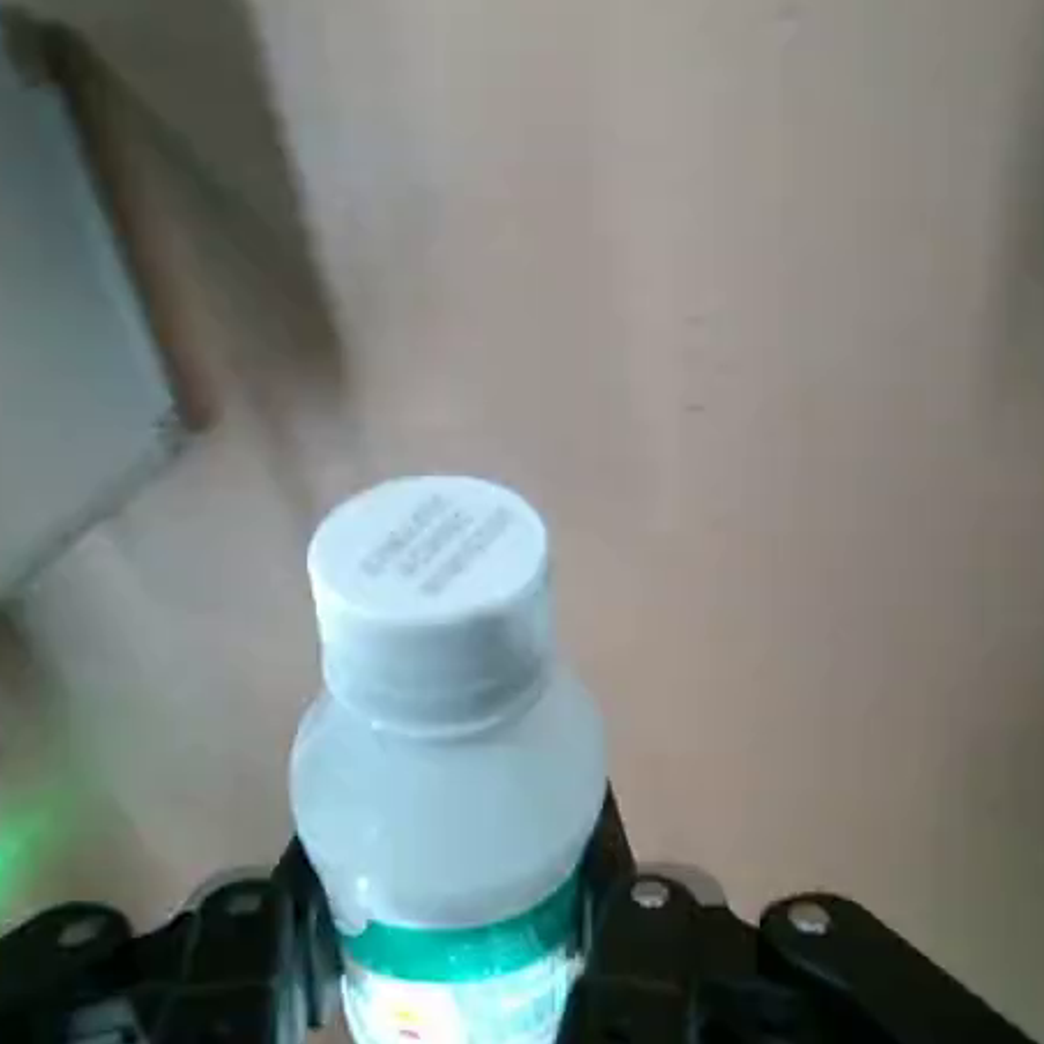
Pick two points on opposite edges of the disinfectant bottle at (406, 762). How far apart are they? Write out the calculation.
Actual size ≈ 4.1 cm
Endpoints: (292, 762), (603, 762)
Apparent size = 603 - 292 = 311 px
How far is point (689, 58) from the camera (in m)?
0.22
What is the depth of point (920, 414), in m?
0.25
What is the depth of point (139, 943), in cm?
10.6
